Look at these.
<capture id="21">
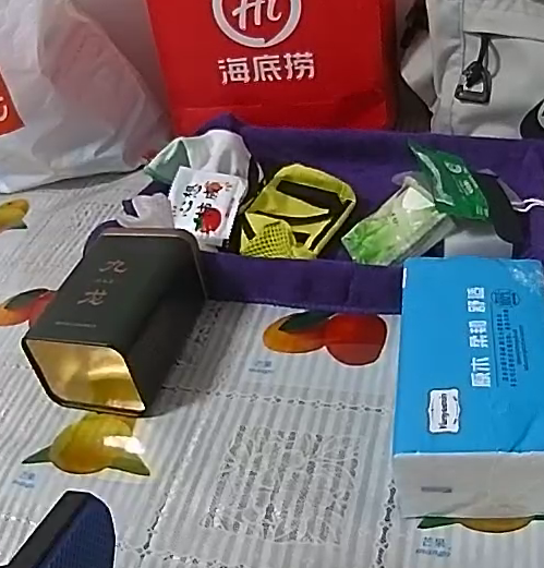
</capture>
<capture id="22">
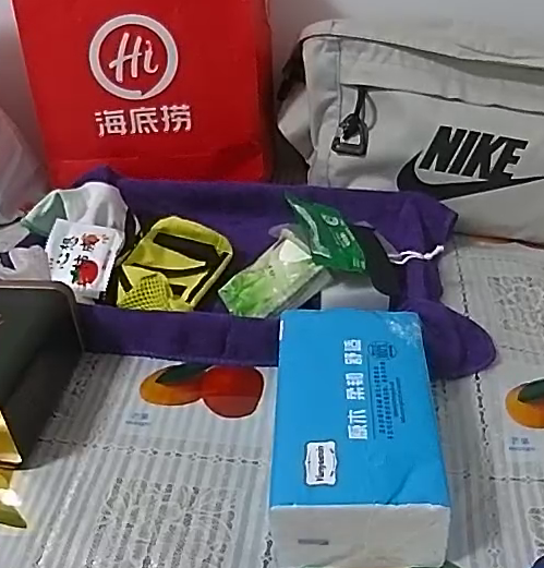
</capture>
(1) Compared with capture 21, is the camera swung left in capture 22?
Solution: no
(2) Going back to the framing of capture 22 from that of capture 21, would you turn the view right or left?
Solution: right
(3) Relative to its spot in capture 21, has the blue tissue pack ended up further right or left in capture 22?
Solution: left
